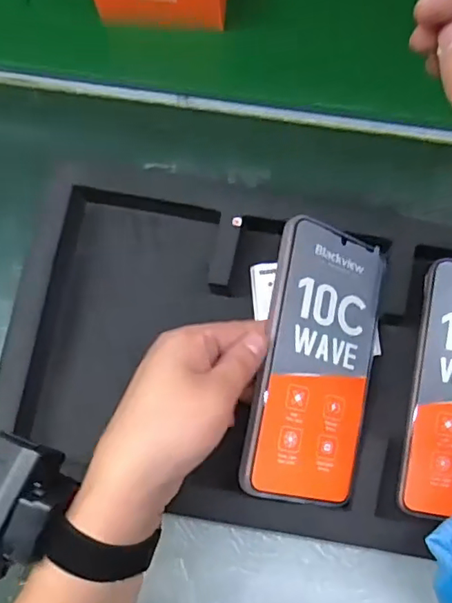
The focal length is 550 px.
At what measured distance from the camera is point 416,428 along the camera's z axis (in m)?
0.342

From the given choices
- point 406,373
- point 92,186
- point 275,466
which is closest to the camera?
point 275,466

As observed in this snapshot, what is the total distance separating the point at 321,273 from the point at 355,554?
7.34 inches

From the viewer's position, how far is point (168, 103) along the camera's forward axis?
0.466 m

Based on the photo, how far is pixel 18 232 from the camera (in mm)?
435

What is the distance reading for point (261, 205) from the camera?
0.396 metres

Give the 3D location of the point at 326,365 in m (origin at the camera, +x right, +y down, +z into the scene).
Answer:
(0.064, 0.040, 0.340)

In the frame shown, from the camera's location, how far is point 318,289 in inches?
13.61

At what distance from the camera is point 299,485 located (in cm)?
31.5

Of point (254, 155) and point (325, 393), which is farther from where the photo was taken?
point (254, 155)

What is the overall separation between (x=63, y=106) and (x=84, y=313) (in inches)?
6.80

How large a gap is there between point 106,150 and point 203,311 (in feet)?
0.480

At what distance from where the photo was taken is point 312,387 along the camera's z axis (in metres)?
0.332

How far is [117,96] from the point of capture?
1.533 ft

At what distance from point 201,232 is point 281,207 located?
5.8cm

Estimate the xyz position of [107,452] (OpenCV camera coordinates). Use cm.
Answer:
(-5.8, 7.4, 26.9)

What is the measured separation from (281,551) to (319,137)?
30.8 cm

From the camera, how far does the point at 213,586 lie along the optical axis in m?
0.343

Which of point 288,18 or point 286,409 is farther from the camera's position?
point 288,18

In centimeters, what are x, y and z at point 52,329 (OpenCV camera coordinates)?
(-11.7, 2.2, 39.4)

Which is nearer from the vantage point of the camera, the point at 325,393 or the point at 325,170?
the point at 325,393

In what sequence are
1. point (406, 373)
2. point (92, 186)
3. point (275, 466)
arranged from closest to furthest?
point (275, 466), point (406, 373), point (92, 186)

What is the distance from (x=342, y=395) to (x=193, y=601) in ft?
0.551
